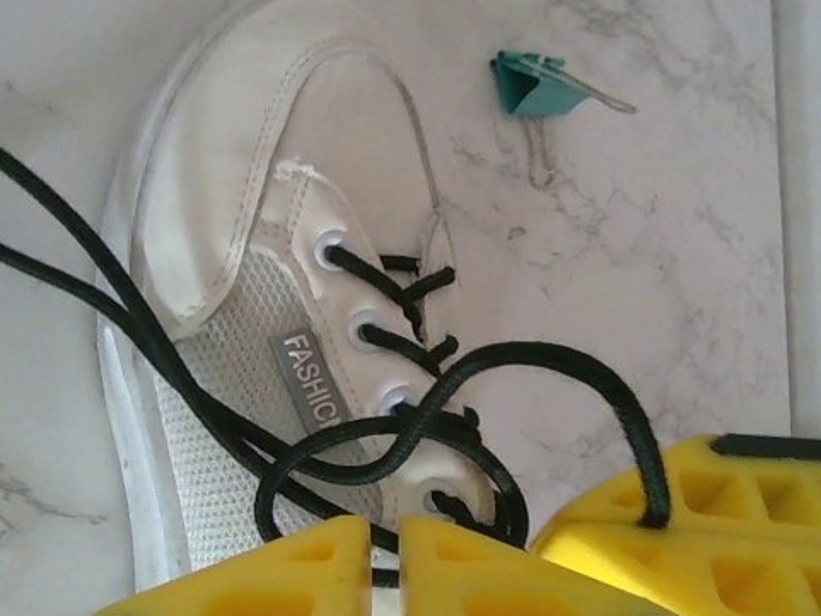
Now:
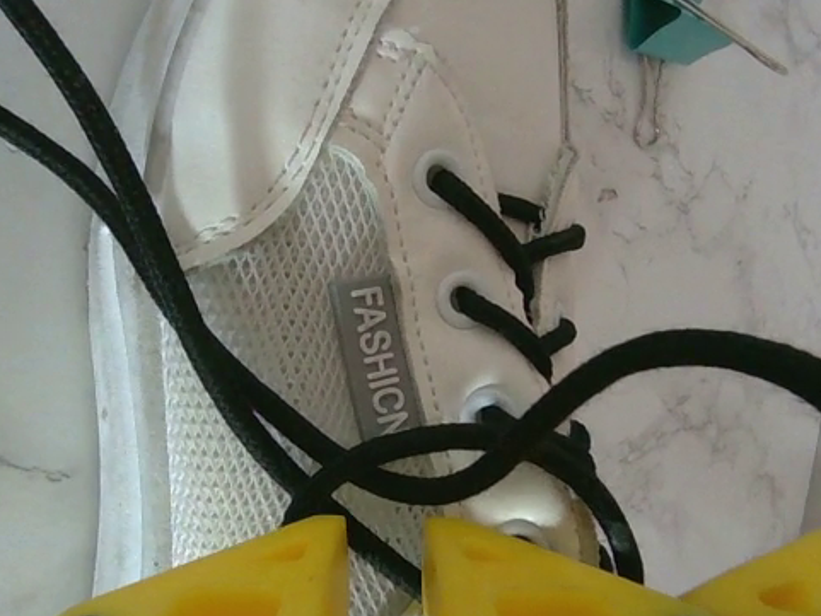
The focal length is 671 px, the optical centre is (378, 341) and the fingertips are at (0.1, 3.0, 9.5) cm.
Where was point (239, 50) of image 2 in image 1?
[182, 194]
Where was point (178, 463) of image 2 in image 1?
[183, 483]
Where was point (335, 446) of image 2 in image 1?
[283, 447]
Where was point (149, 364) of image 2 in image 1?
[152, 418]
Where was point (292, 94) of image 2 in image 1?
[221, 217]
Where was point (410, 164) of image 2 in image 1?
[311, 248]
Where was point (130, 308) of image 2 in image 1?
[133, 381]
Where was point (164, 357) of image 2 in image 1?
[162, 410]
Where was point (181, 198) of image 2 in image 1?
[161, 295]
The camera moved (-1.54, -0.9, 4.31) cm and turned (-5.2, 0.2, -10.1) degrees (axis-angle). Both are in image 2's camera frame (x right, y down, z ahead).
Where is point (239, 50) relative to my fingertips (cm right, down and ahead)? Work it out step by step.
In image 1: (182, 194)
Lens distortion: small
With the camera's turn undone = (182, 194) rotated by (5.2, -0.2, 10.1) degrees = (209, 95)
Parallax in y = 95 - 50 = 45 px
Pixels from centre = 95 - 341 = -246 px
Depth = (focal length * move down - pixels from centre * move ahead) / parallax = (671 * (-0.9) - (-246) * 4.31) / 45 = (-603.9 - (-1060.26)) / 45 = 456.36 / 45 = 10.1 cm
Right of the camera = (x - centre x) * depth / focal length = (239 - 378) * 10.1 / 671 = -2.1 cm
Down from the camera = (y - centre y) * depth / focal length = (50 - 341) * 10.1 / 671 = -4.4 cm
From the fingertips = (right, down, depth) - fingertips = (-2.1, -4.4, 10.1) - (0.1, 3.0, 9.5) = (-2.2, -7.4, 0.6) cm
Would the fingertips close on that exact spot? no
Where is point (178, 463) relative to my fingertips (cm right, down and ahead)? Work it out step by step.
In image 1: (183, 483)
Lens distortion: small
With the camera's turn undone = (183, 483) rotated by (5.2, -0.2, 10.1) degrees = (167, 385)
Parallax in y = 385 - 463 = -78 px
Pixels from centre = 385 - 341 = 44 px
Depth = (focal length * move down - pixels from centre * move ahead) / parallax = (671 * (-0.9) - 44 * 4.31) / (-78) = (-603.9 - 189.64) / (-78) = -793.54 / (-78) = 10.2 cm
Right of the camera = (x - centre x) * depth / focal length = (178 - 378) * 10.2 / 671 = -3.0 cm
Down from the camera = (y - centre y) * depth / focal length = (463 - 341) * 10.2 / 671 = 1.9 cm
From the fingertips = (right, down, depth) - fingertips = (-3.0, 1.9, 10.2) - (0.1, 3.0, 9.5) = (-3.1, -1.1, 0.7) cm
Would the fingertips close on that exact spot? maybe
